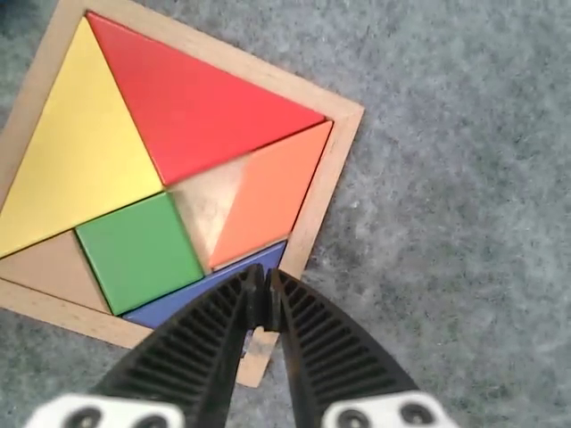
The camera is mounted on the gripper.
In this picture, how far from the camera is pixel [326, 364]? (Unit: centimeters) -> ~8.9 cm
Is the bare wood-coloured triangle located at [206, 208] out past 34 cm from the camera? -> no
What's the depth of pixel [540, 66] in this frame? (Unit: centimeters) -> ~18.6 cm
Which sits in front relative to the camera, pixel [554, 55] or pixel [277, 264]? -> pixel [277, 264]
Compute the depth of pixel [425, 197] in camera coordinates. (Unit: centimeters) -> ~17.7 cm
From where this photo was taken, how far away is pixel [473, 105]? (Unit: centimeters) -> ~18.1 cm
